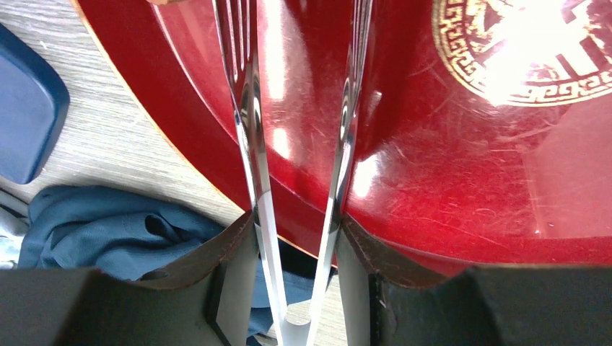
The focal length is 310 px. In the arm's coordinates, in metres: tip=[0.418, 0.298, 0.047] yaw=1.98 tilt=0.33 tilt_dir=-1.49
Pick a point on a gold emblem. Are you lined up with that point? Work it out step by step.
Gold emblem: pixel (525, 48)
Spot straight below the gripper: (312, 175)
Gap right in the picture ~ 0.069 m
Gap up in the picture ~ 0.079 m
Picture right, in the arm's axes = (cos(yaw), sin(yaw)) = (cos(1.98), sin(1.98)) = (-0.398, 0.917)
Picture up, in the arm's axes = (-sin(yaw), cos(yaw)) = (-0.917, -0.398)
Move = gap right * picture right + gap up * picture up = 0.069 * (-0.398, 0.917) + 0.079 * (-0.917, -0.398) = (-0.100, 0.032) m
Goal = tip + move = (0.418, 0.298) + (-0.100, 0.032) = (0.318, 0.330) m
Distance to move = sqrt((-0.100)**2 + 0.032**2) = 0.105 m
Lined up (within 0.02 m)? 0.105 >= 0.02, so no
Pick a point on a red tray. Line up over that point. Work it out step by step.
Red tray: pixel (481, 187)
Spot straight below the gripper: (312, 175)
Gap right in the picture ~ 0.079 m
Gap up in the picture ~ 0.016 m, after correcting for the viewing angle (in raw pixels, the point is below the landing spot)
Picture right, in the arm's axes = (cos(yaw), sin(yaw)) = (cos(1.98), sin(1.98)) = (-0.398, 0.917)
Picture up, in the arm's axes = (-sin(yaw), cos(yaw)) = (-0.917, -0.398)
Move = gap right * picture right + gap up * picture up = 0.079 * (-0.398, 0.917) + 0.016 * (-0.917, -0.398) = (-0.046, 0.066) m
Goal = tip + move = (0.418, 0.298) + (-0.046, 0.066) = (0.372, 0.364) m
Distance to move = sqrt((-0.046)**2 + 0.066**2) = 0.080 m
Lined up before the move (within 0.02 m)? 0.080 >= 0.02, so no
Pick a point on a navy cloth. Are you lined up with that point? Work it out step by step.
Navy cloth: pixel (102, 227)
Spot straight below the gripper: (312, 175)
Gap right in the picture ~ -0.158 m
Gap up in the picture ~ -0.076 m
Picture right, in the arm's axes = (cos(yaw), sin(yaw)) = (cos(1.98), sin(1.98)) = (-0.398, 0.917)
Picture up, in the arm's axes = (-sin(yaw), cos(yaw)) = (-0.917, -0.398)
Move = gap right * picture right + gap up * picture up = -0.158 * (-0.398, 0.917) + (-0.076) * (-0.917, -0.398) = (0.133, -0.115) m
Goal = tip + move = (0.418, 0.298) + (0.133, -0.115) = (0.551, 0.183) m
Distance to move = sqrt(0.133**2 + (-0.115)**2) = 0.176 m
Lined up (within 0.02 m)? 0.176 >= 0.02, so no
